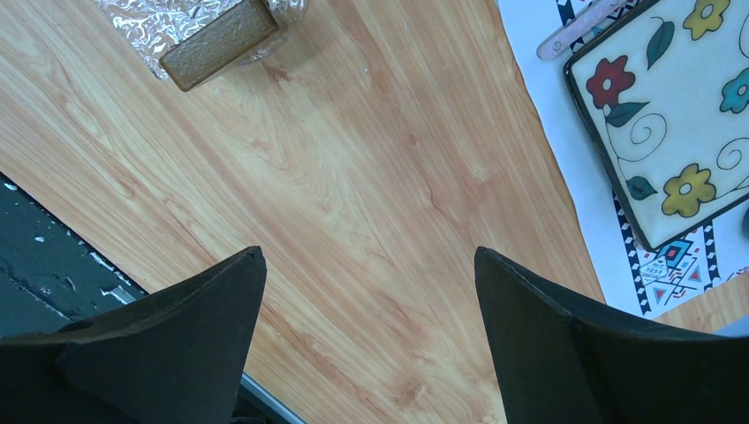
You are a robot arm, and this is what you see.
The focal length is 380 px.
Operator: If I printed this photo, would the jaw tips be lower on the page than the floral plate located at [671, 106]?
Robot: Yes.
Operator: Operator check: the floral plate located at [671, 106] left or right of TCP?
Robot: To center on the floral plate located at [671, 106], the arm must translate right.
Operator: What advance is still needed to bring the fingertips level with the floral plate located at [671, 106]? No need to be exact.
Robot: For the fingertips to be even with the floral plate located at [671, 106], the arm must advance 177 mm.
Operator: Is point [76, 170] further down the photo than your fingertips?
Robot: No.
